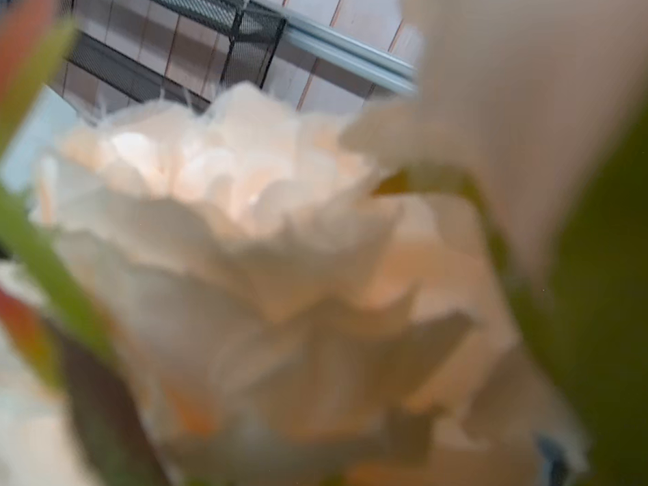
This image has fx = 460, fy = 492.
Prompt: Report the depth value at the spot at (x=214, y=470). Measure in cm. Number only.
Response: 8.7

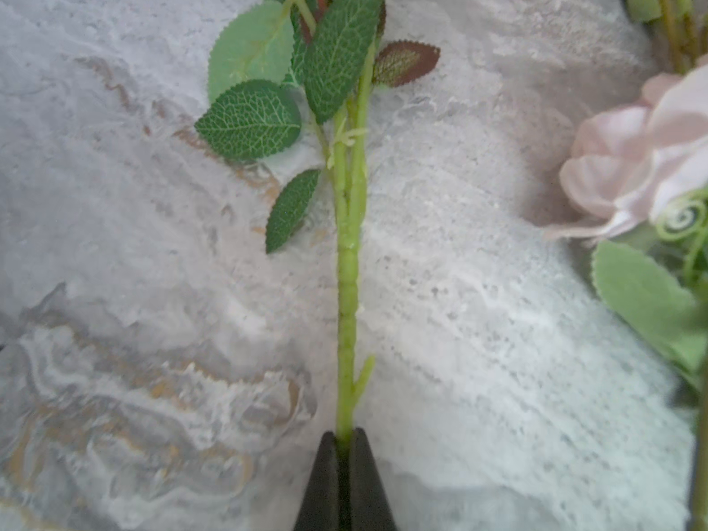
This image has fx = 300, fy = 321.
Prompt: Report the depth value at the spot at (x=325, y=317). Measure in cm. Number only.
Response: 10.7

